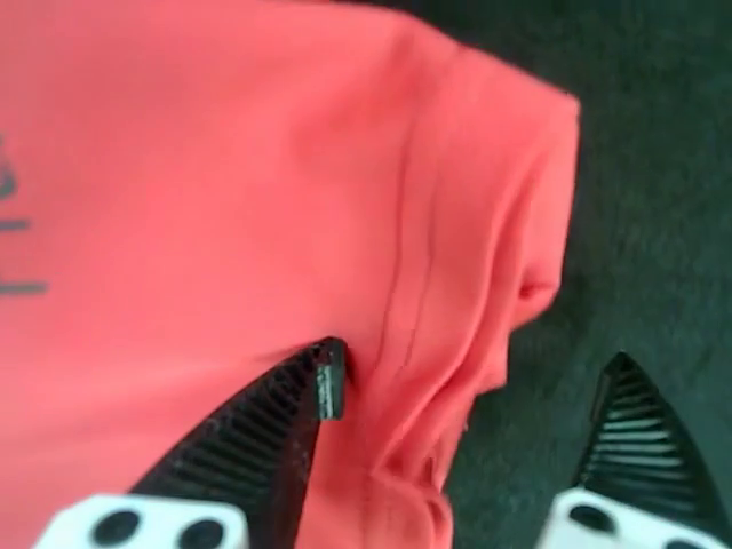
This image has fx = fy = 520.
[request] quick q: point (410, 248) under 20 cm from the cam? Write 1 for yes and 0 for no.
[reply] 1
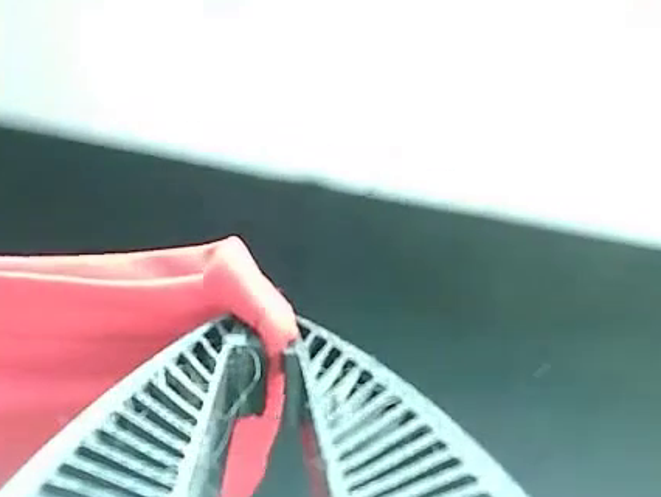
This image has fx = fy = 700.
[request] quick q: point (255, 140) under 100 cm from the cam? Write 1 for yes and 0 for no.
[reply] 1
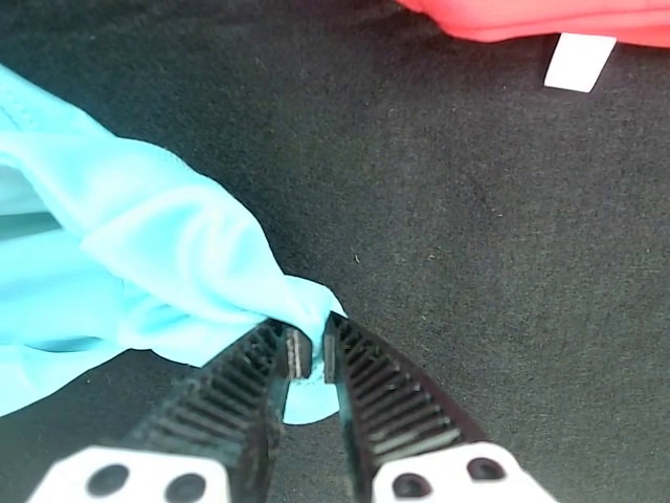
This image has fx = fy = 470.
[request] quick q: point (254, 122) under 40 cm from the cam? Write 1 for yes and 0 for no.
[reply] 1
